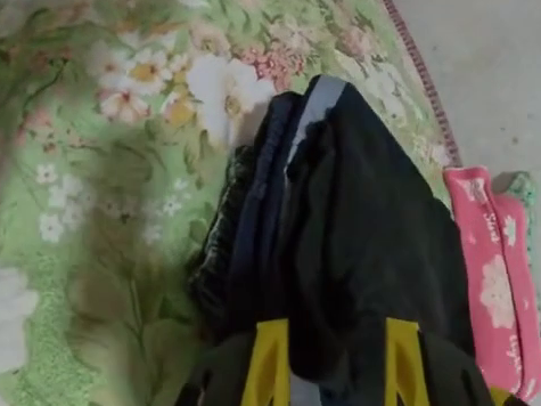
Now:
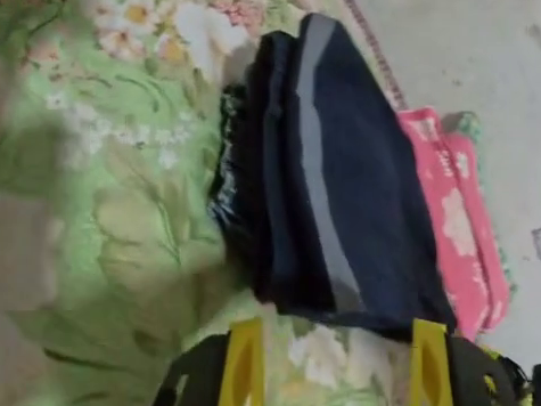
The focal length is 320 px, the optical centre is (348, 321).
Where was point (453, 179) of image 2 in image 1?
[498, 245]
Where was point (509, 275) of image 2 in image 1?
out of view
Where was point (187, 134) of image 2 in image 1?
[178, 204]
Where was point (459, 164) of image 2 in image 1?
[506, 229]
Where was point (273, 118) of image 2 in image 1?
[255, 198]
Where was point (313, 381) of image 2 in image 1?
out of view
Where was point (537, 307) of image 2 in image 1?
out of view
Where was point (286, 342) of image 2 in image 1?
out of view
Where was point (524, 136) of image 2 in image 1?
out of view
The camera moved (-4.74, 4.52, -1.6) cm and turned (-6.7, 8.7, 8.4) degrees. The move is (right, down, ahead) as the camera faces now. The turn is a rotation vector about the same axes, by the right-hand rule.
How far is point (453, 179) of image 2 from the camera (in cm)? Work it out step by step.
Same point in image 1: (498, 245)
Lens distortion: too large to triangulate
Depth by eye ≈ 68.5 cm
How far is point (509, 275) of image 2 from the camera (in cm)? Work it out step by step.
Same point in image 1: out of view, so can't triangulate
Depth by eye ≈ 86.1 cm
